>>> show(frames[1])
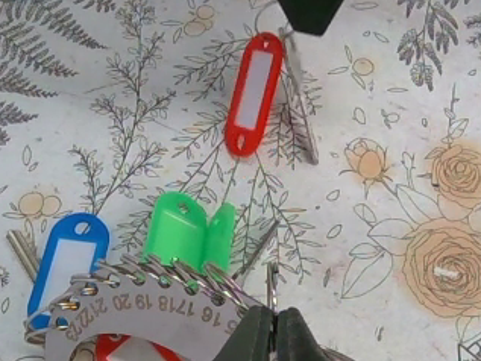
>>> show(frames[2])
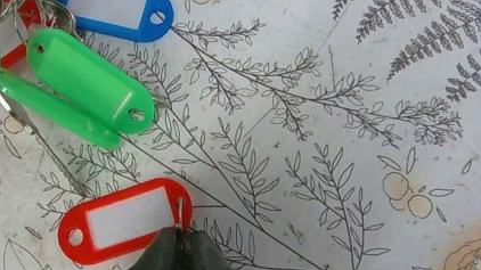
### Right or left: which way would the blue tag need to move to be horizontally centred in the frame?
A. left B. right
B

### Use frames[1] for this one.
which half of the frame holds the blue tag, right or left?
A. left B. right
A

